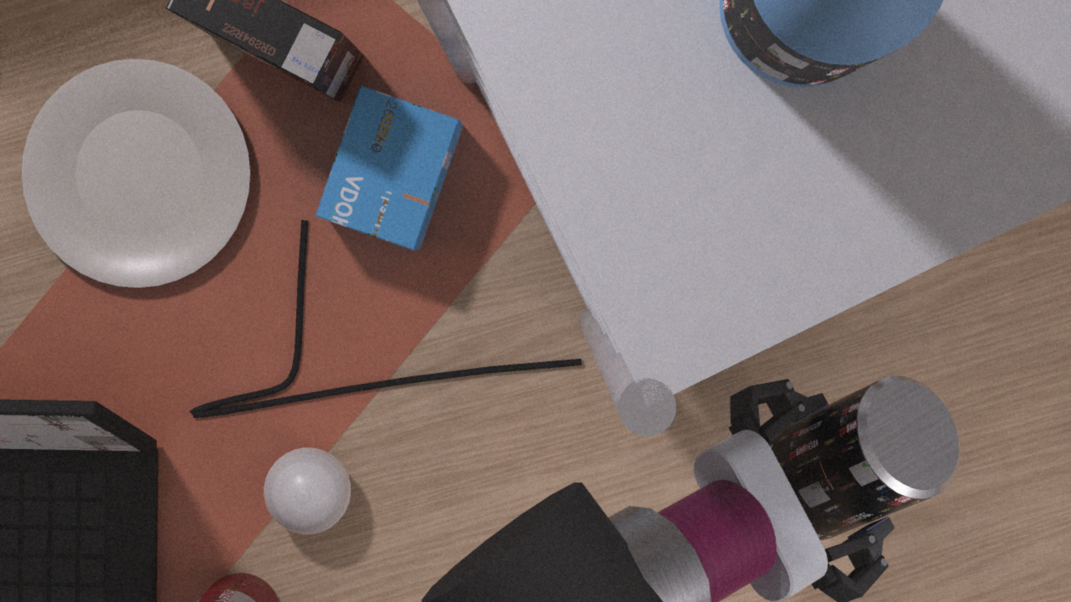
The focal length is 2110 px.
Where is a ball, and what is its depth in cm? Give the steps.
Location: (307, 491)
Edge pixels: (264, 490), (350, 490)
Size in the image = 350 − 264 = 86 px
Physical size ≈ 5.5 cm
Distance from the camera = focal length × physical size ÷ size in the image = 2110 × 5.5 ÷ 86 = 134.9 cm
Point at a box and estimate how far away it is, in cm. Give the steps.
Location: (389, 168)
Edge pixels: (367, 233), (412, 103)
Size in the image = √((412 − 367)² + (233 − 103)²) = 138 px
Physical size ≈ 8.7 cm
Distance from the camera = focal length × physical size ÷ size in the image = 2110 × 8.7 ÷ 138 = 133.0 cm
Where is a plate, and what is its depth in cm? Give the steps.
Location: (135, 173)
Edge pixels: (55, 92), (216, 253)
Size in the image = √((216 − 55)² + (253 − 92)²) = 228 px
Physical size ≈ 15.0 cm
Distance from the camera = focal length × physical size ÷ size in the image = 2110 × 15.0 ÷ 228 = 138.8 cm
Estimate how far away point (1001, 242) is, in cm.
141.1
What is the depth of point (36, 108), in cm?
140.8
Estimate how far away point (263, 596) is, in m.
1.38
